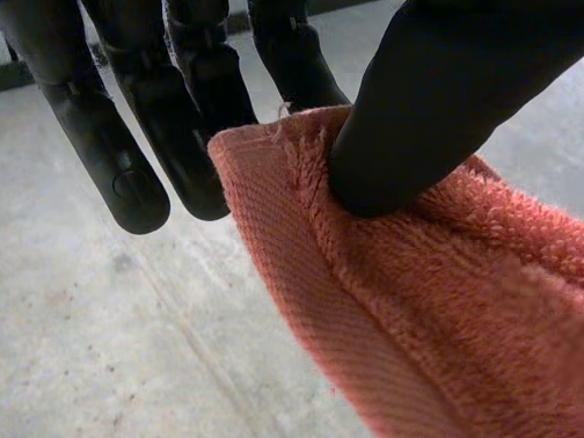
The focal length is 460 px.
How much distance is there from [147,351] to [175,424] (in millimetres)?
136

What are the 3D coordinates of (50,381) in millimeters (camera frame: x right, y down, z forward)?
(-391, 264, 704)

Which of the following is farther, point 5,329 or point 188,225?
point 188,225

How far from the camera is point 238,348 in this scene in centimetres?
79.4

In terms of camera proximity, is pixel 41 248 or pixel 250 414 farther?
pixel 41 248

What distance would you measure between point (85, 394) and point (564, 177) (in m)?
1.263

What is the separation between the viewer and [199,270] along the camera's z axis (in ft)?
2.935

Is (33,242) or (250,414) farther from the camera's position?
(33,242)

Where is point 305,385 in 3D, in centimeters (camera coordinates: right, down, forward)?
(2.2, 28.1, 76.6)

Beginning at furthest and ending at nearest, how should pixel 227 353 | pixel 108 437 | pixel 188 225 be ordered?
1. pixel 188 225
2. pixel 227 353
3. pixel 108 437

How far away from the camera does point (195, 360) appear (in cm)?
76.5

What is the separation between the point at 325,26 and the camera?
1.673m

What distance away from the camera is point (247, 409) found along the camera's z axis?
722 millimetres

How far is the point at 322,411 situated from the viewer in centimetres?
73.7

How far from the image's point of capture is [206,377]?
74.9 cm

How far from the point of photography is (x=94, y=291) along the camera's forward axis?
2.711 feet

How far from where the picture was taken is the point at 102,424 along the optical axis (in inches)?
26.45

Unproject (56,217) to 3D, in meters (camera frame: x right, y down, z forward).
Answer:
(-0.500, -0.004, 0.930)

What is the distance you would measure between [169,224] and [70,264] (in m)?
0.214

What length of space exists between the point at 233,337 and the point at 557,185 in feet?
3.142

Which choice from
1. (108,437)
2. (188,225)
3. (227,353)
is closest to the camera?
(108,437)

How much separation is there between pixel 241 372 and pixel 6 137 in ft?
2.730

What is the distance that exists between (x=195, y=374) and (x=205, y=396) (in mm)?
42
